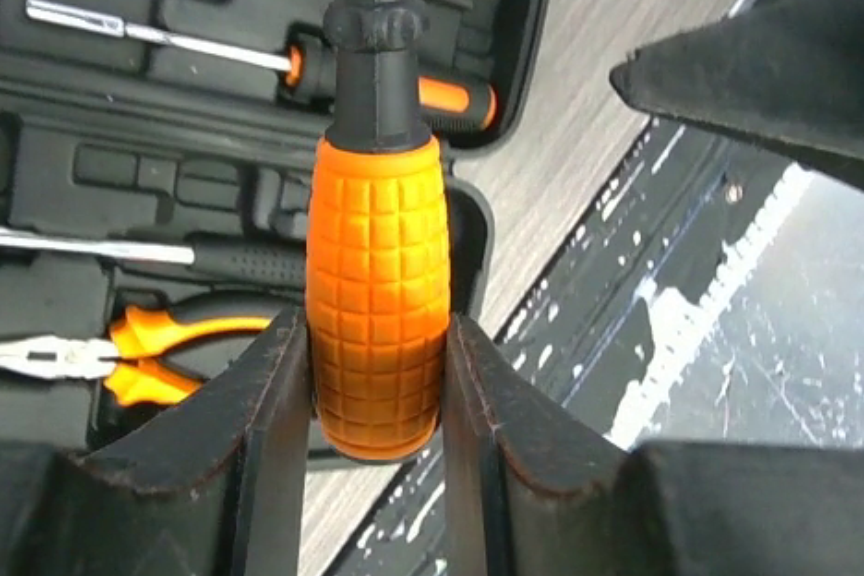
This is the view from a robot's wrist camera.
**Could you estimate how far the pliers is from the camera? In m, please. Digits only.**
0.302

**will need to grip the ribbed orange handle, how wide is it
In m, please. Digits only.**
0.025

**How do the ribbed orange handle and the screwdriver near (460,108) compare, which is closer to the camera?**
ribbed orange handle

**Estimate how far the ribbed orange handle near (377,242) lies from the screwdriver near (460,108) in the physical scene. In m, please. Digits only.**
0.216

